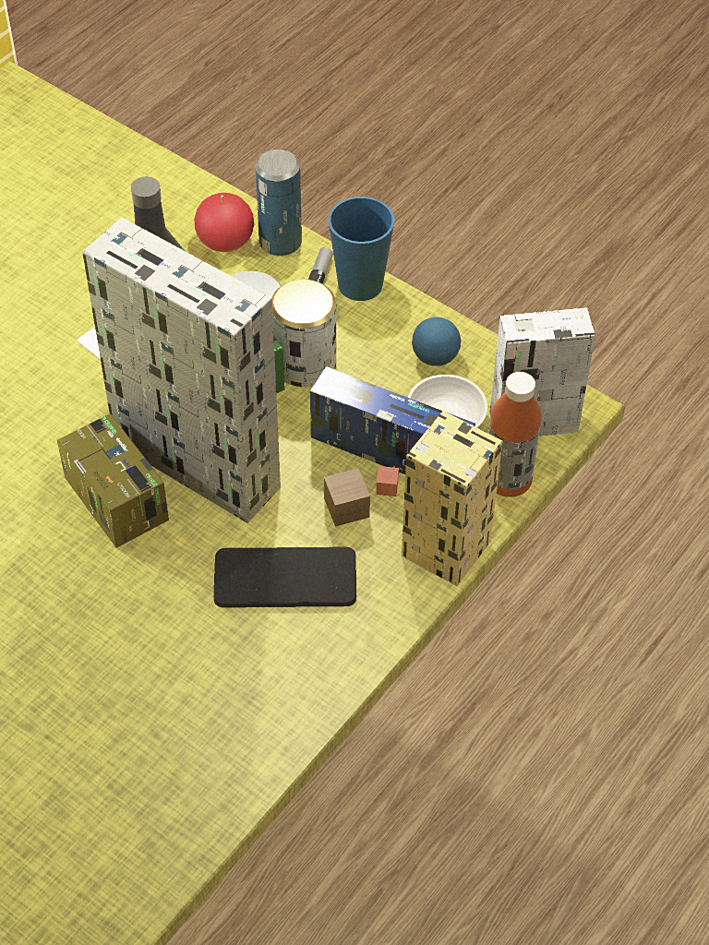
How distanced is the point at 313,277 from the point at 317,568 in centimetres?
41.7

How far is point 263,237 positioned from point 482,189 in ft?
4.729

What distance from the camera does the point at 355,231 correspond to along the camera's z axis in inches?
81.79

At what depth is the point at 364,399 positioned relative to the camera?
189.1 cm

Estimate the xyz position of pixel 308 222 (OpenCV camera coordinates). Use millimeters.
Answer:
(-90, -493, 3423)

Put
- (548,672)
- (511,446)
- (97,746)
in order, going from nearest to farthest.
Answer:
(97,746) < (511,446) < (548,672)

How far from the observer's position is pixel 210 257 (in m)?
2.135

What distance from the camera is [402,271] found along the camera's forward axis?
3344 millimetres

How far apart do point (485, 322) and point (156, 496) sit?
152.2 cm

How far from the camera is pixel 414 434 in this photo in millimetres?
1869

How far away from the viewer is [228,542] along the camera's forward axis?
73.93 inches

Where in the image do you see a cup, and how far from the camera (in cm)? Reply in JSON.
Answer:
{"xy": [361, 245], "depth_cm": 200.1}

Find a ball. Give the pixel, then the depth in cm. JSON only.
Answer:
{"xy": [436, 341], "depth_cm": 198.7}

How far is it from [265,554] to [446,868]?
0.931 meters

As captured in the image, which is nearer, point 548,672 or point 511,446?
point 511,446

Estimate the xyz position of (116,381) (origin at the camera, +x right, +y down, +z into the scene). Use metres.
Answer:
(-0.254, -0.097, 1.853)

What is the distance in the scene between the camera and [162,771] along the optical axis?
1.712 meters

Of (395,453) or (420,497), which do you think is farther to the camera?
(395,453)

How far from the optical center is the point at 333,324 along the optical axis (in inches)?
76.87
